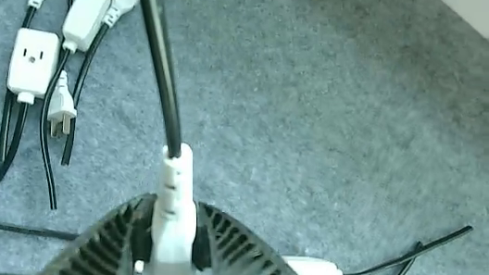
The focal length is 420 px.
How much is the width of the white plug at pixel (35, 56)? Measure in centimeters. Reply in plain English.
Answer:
The white plug at pixel (35, 56): about 3 cm.
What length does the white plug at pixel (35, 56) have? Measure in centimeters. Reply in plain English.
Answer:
I make the white plug at pixel (35, 56) about 6 cm.
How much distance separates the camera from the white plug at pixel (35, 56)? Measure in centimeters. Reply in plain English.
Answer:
Roughly 32 cm from the viewpoint.
